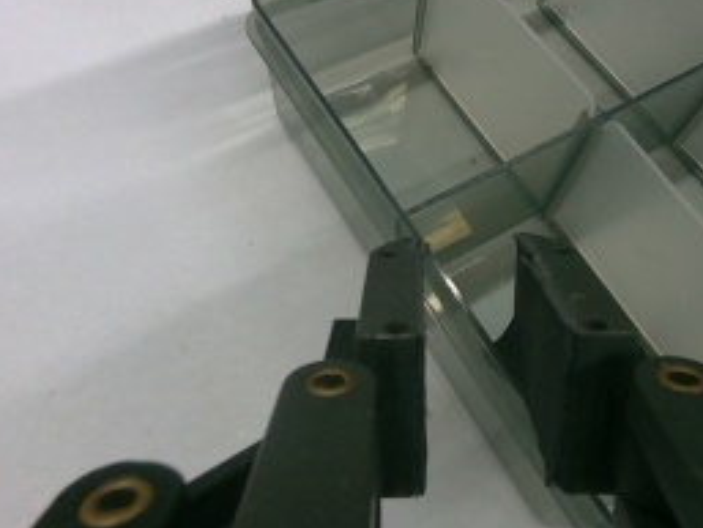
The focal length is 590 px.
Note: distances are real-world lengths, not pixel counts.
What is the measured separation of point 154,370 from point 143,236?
0.114 feet

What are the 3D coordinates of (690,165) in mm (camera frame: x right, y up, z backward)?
(98, 28, -160)

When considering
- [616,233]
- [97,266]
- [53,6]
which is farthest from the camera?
[53,6]

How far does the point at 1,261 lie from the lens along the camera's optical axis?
0.151m

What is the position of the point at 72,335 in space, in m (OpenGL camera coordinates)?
(-0.063, -0.016, -0.144)

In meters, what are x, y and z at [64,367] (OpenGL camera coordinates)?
(-0.063, -0.023, -0.141)

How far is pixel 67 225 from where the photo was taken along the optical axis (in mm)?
155

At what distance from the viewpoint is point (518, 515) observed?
0.415 feet

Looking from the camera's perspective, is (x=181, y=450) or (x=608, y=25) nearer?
(x=181, y=450)

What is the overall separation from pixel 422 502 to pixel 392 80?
0.114 metres

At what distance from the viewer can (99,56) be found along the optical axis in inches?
7.00

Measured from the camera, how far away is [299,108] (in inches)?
4.98

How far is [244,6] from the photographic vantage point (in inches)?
7.33

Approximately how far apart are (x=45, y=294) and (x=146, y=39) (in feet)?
0.267

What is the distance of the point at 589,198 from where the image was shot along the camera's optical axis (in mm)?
133

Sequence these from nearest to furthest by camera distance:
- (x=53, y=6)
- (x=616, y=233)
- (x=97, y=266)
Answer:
(x=616, y=233)
(x=97, y=266)
(x=53, y=6)

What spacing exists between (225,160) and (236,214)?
17mm

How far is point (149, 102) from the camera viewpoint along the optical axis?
17.1cm

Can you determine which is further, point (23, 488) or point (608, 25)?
point (608, 25)

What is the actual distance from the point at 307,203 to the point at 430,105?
47 mm

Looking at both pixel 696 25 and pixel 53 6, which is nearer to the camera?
pixel 696 25

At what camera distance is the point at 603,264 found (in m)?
0.138

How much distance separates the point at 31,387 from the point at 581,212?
0.131m
